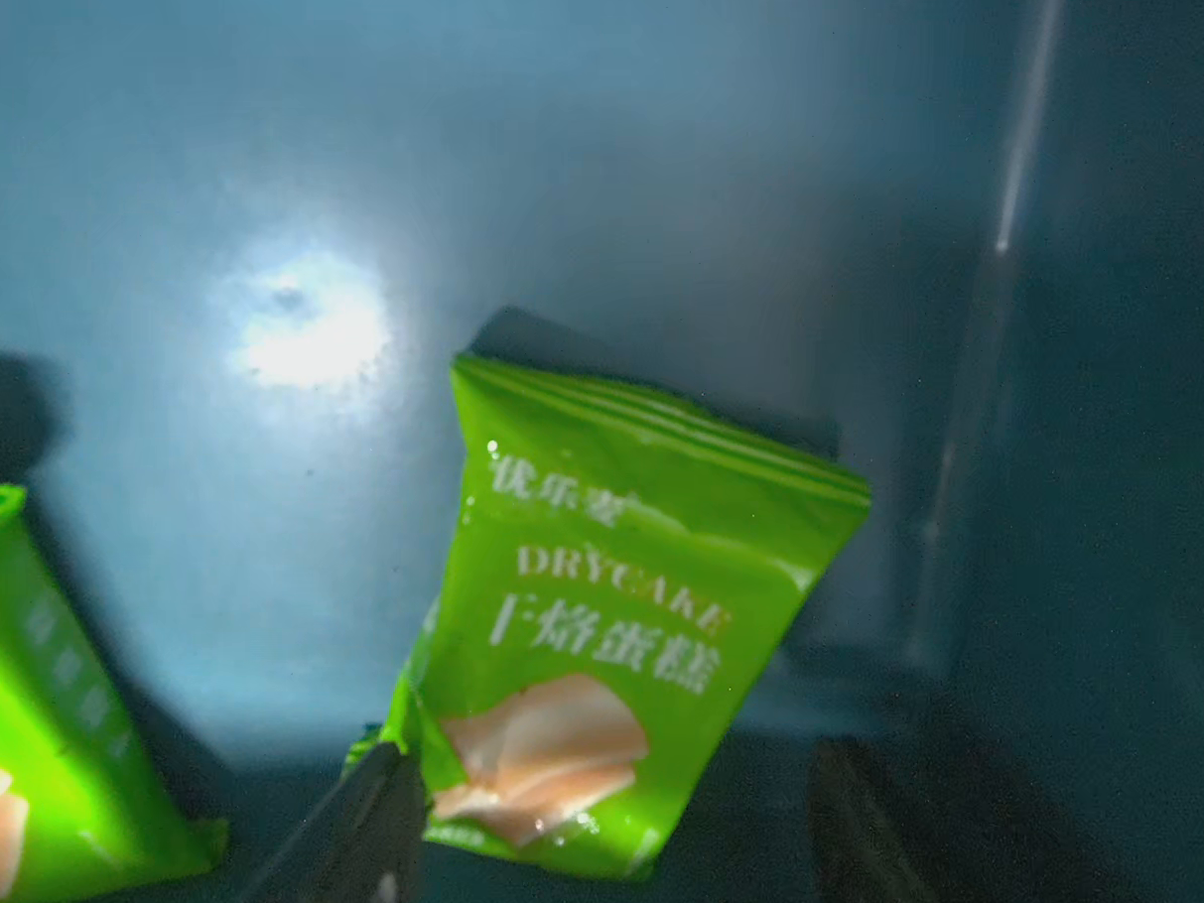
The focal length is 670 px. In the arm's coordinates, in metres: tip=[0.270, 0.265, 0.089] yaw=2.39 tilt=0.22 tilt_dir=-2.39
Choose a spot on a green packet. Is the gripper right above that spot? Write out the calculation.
Green packet: pixel (647, 539)
Going straight down, the gripper lands at: (653, 744)
Gap right in the image ≈ 0.000 m
Gap up in the image ≈ 0.030 m
Image right, in the arm's axes = (cos(yaw), sin(yaw)) = (cos(2.39), sin(2.39)) = (-0.731, 0.683)
Image up, in the arm's axes = (-sin(yaw), cos(yaw)) = (-0.683, -0.731)
Move = gap right * image right + gap up * image up = 0.000 * (-0.731, 0.683) + 0.030 * (-0.683, -0.731) = (-0.020, -0.022) m
Goal = tip + move = (0.270, 0.265) + (-0.020, -0.022) = (0.250, 0.243) m
Distance to move = sqrt((-0.020)^2 + (-0.022)^2) = 0.030 m
Lined up (within 0.02 m)? 0.030 >= 0.02, so no
